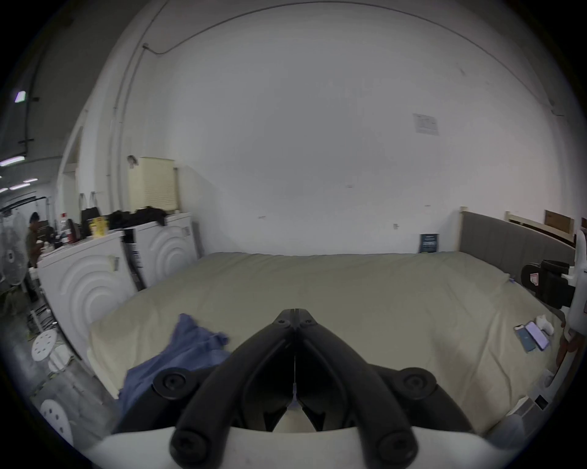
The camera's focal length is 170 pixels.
which one is more distant the point at <370, 199> or the point at <180, 204>
The point at <180, 204>.

Say the depth of the point at <195, 175>. Roughly is fine. Spell it out.
One hundred thirty centimetres.

How far is the point at <231, 219> from where the picture was taken? Roughly is fine. Spell it out.
One hundred thirty-three centimetres.

Who's closer to the camera, the point at <267, 138> or the point at <278, 329>?
The point at <278, 329>.

the point at <323, 242> further than 300 centimetres from cam
No.

Between the point at <231, 219> and the point at <323, 242>, how far is it? Roughly is fine. Spell it out.
Seventy-four centimetres.

